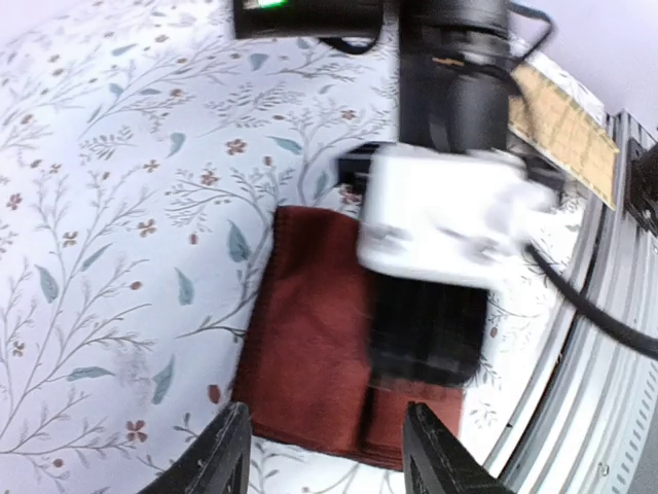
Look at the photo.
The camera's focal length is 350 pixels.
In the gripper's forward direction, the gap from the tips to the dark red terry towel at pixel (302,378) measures 65mm.
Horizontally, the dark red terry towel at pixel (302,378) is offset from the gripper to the left.
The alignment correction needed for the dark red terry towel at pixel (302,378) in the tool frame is 13mm to the left and 53mm down.
